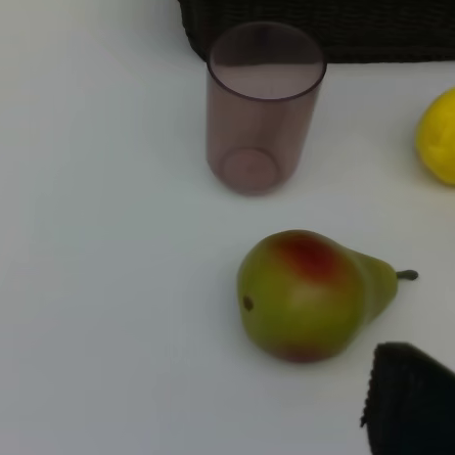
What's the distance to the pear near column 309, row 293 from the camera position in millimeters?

277 millimetres.

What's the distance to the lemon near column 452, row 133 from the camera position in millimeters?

346 millimetres.

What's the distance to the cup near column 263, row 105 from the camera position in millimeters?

301 millimetres.

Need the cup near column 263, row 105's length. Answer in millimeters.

97 millimetres.

